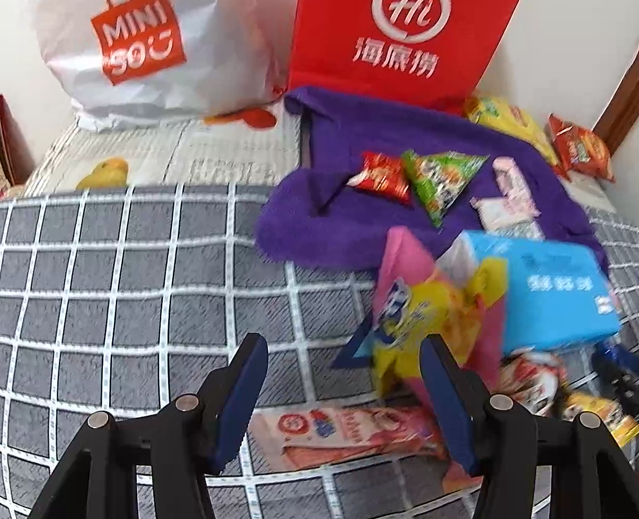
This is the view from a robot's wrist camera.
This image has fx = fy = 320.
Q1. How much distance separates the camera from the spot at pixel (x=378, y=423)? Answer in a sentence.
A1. From the lens, the spot at pixel (x=378, y=423) is about 142 millimetres away.

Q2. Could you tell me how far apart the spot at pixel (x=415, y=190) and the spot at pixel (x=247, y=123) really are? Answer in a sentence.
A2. The segment joining the spot at pixel (x=415, y=190) and the spot at pixel (x=247, y=123) has a length of 194 millimetres.

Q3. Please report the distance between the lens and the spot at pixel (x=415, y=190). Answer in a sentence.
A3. Relative to the camera, the spot at pixel (x=415, y=190) sits at a depth of 257 millimetres.

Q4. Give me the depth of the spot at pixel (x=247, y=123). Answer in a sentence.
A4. Seen from the camera, the spot at pixel (x=247, y=123) lies at a depth of 320 millimetres.

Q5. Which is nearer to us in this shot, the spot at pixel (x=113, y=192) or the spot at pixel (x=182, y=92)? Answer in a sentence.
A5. Checking the spot at pixel (x=113, y=192) against the spot at pixel (x=182, y=92), the one with less depth is the spot at pixel (x=113, y=192).

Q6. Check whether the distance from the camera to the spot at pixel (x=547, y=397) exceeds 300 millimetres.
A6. No

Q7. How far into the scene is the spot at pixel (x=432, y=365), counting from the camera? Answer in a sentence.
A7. The image puts the spot at pixel (x=432, y=365) at a depth of 99 millimetres.

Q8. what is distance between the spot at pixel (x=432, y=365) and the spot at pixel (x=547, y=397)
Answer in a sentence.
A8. The spot at pixel (x=547, y=397) lies at a distance from the spot at pixel (x=432, y=365) of about 121 millimetres.

